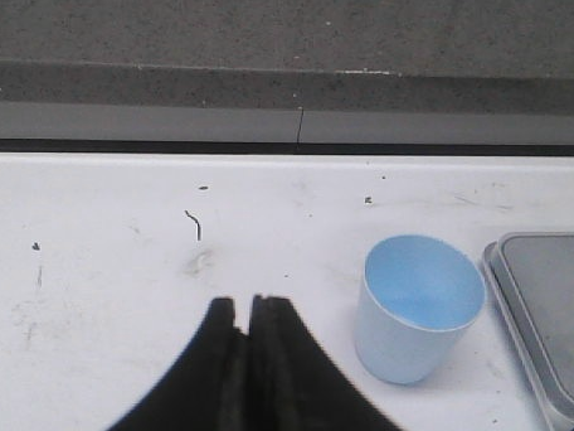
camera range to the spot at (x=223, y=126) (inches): 22
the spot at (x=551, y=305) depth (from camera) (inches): 17
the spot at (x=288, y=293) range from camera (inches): 19
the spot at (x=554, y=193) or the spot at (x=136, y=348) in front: spot at (x=136, y=348)
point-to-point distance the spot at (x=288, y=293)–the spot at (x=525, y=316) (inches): 7
